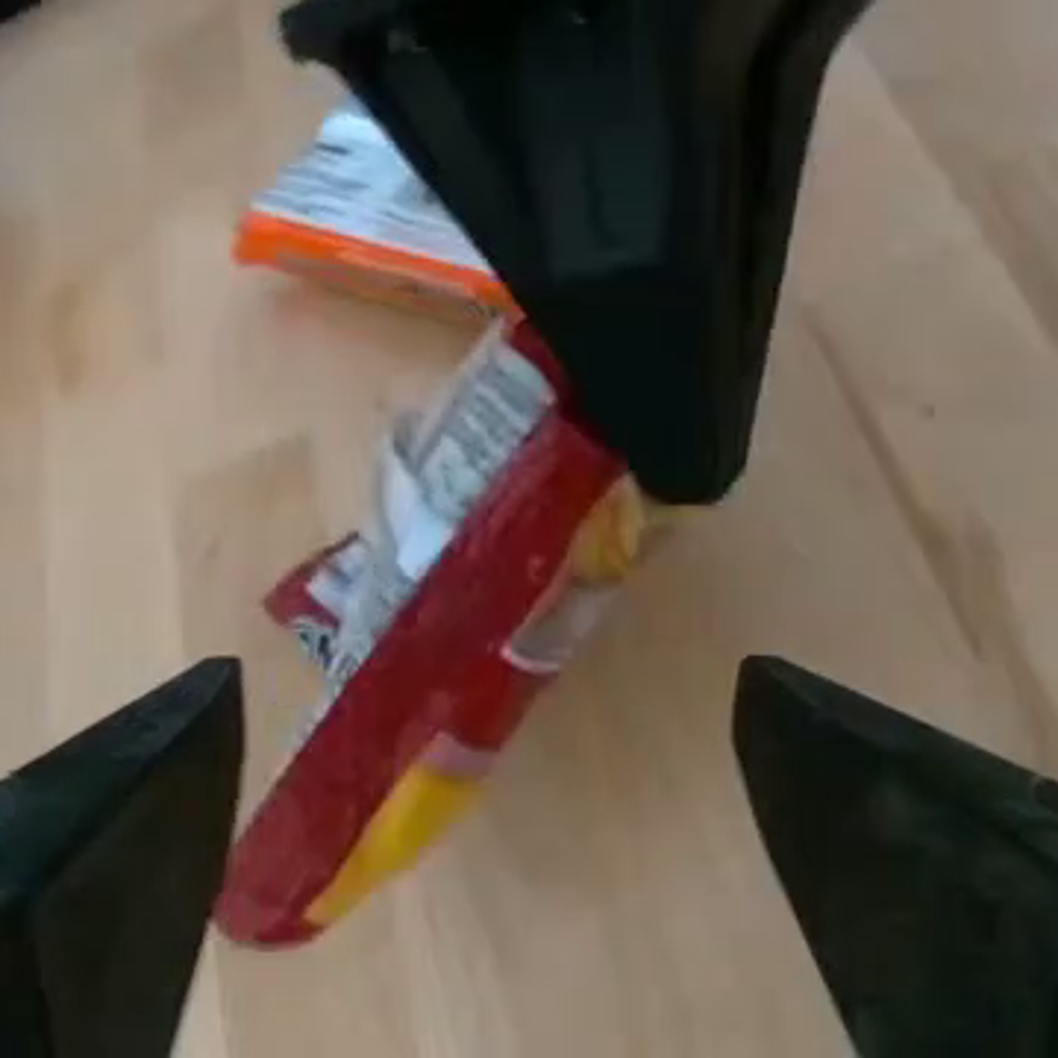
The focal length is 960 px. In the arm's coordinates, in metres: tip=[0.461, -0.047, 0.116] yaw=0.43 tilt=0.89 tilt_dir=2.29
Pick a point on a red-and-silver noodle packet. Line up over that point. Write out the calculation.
Red-and-silver noodle packet: pixel (448, 630)
Where the gripper would land: (647, 859)
Error right in the picture ≈ -0.012 m
Error up in the picture ≈ 0.017 m
Picture right, in the arm's axes = (cos(yaw), sin(yaw)) = (cos(0.43), sin(0.43)) = (0.909, 0.417)
Picture up, in the arm's axes = (-sin(yaw), cos(yaw)) = (-0.417, 0.909)
Move = error right × picture right + error up × picture up = -0.012 × (0.909, 0.417) + 0.017 × (-0.417, 0.909) = (-0.018, 0.010) m
Target = tip + move = (0.461, -0.047) + (-0.018, 0.010) = (0.443, -0.037) m
Length of the move = √((-0.018)² + 0.010²) = 0.021 m
Lined up before moving (within 0.02 m)? 0.021 ≥ 0.02, so no
